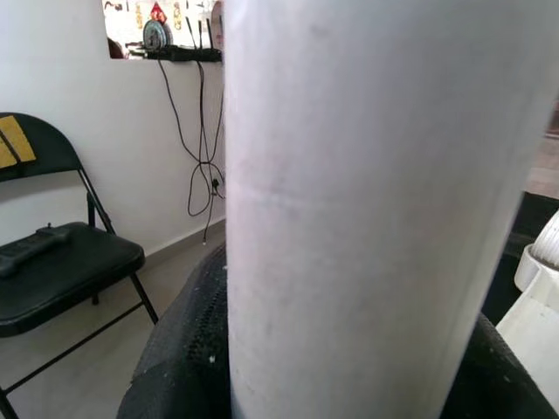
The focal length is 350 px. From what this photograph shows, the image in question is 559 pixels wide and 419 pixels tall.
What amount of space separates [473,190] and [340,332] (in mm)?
31

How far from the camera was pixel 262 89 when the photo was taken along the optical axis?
0.052 metres

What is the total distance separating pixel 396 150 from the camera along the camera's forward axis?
50mm

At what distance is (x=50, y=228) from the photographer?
0.989 m

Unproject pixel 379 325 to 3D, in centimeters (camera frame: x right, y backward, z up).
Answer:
(1.6, -6.0, -2.0)

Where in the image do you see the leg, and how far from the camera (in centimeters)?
(366, 210), 5.3 centimeters

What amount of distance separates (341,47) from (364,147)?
0.54 inches

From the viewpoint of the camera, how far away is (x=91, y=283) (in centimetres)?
83.6

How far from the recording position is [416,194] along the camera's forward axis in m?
0.052

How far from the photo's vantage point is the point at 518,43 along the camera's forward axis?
0.046 m

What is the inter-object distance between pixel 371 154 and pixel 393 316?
28 millimetres

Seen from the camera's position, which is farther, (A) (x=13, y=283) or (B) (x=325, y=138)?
(A) (x=13, y=283)

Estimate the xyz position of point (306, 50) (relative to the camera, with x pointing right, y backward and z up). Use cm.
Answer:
(0.3, -4.8, 2.2)

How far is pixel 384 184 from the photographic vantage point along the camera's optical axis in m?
0.051

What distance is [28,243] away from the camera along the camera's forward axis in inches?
35.14

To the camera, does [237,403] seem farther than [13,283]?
No

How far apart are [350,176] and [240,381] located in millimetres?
39
